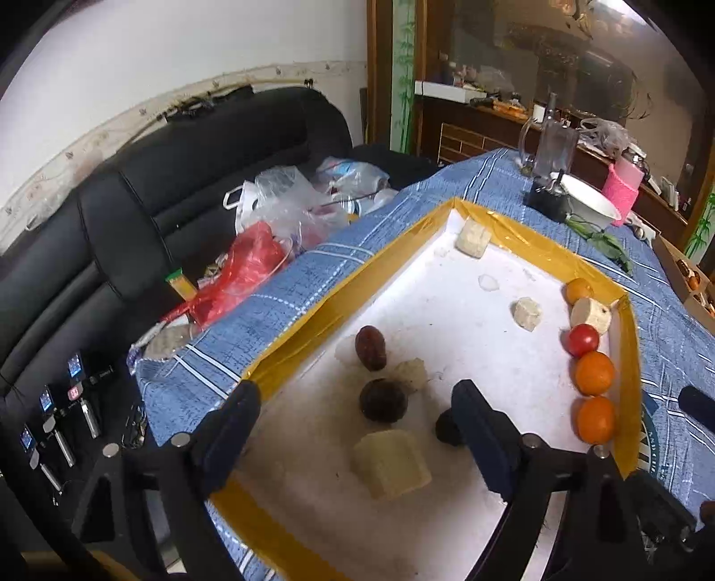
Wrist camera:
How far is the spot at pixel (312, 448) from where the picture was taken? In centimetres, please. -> About 13.6 centimetres.
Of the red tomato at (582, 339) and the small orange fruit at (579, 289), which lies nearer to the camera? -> The red tomato.
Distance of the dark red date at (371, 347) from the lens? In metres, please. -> About 0.166 metres.
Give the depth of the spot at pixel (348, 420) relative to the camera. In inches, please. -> About 5.9 inches.
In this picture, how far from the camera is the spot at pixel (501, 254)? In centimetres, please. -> About 25.9 centimetres.
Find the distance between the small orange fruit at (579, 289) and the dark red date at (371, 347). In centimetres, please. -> About 21.5 centimetres.
